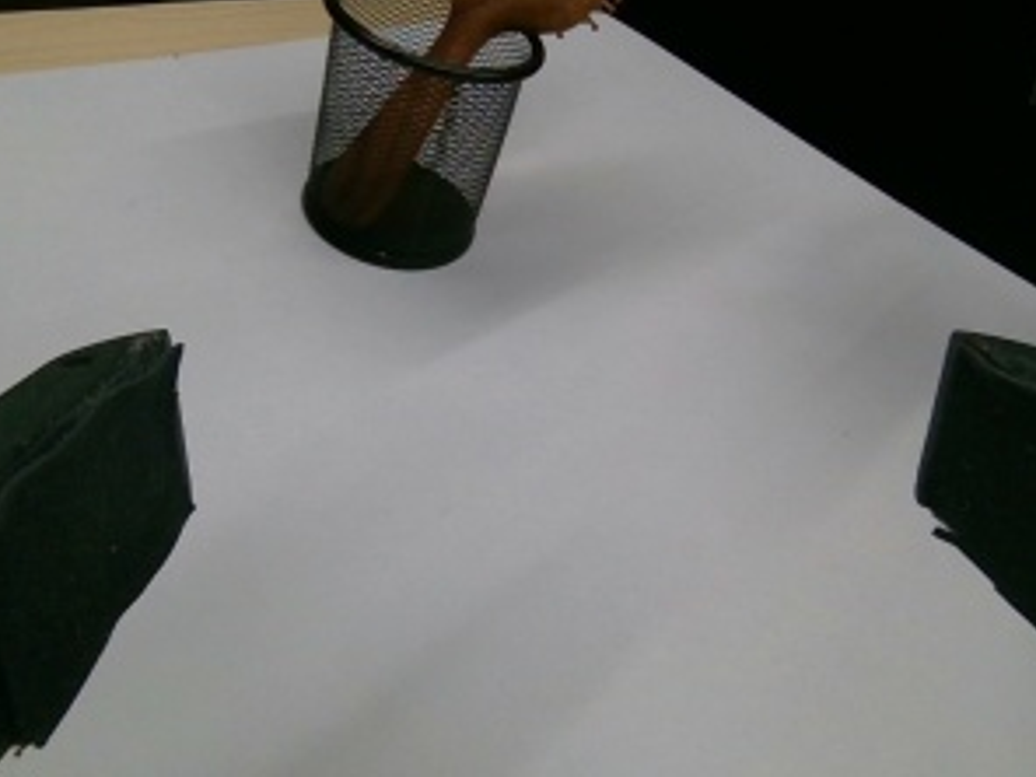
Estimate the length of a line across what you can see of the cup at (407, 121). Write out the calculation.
Physical span ≈ 7.4 cm
Opposite edges: (322, 89), (495, 156)
Span in pixels = sqrt((495 - 322)^2 + (156 - 89)^2) = 186 px
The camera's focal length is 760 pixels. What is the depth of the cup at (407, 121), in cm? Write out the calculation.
Depth = focal length * physical span / span in pixels = 760 * 7.4 / 186 = 30.2 cm
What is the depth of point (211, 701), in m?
0.197
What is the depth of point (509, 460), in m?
0.283
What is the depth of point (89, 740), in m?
0.183
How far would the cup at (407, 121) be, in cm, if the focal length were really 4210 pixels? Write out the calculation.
Depth = focal length * physical span / span in pixels = 4210 * 7.4 / 186 = 167.5 cm
